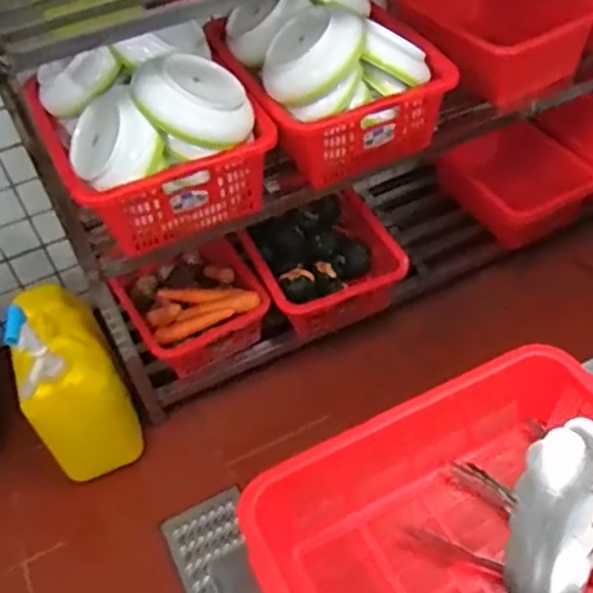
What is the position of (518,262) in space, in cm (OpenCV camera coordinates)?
(65.4, -9.7, 204.0)

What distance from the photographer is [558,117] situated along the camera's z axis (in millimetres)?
1857

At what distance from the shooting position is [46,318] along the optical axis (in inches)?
61.81

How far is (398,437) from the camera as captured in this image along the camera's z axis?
30.47 inches

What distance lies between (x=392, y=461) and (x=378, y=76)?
90.5cm

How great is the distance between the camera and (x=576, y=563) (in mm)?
298

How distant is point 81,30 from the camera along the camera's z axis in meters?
1.138

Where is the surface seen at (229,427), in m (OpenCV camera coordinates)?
(-0.178, 0.359, 1.946)

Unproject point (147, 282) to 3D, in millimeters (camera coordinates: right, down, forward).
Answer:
(-392, -35, 1933)

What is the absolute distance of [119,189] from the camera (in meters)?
1.334

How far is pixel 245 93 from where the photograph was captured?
52.48 inches

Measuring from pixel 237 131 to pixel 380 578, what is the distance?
0.900 meters

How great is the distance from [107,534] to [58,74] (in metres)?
1.099

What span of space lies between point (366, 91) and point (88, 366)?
2.695 feet

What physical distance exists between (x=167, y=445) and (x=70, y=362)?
444 millimetres

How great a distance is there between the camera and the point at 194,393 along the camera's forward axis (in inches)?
74.42

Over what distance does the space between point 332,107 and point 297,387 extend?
86.7cm

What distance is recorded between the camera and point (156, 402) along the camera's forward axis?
184.0 cm
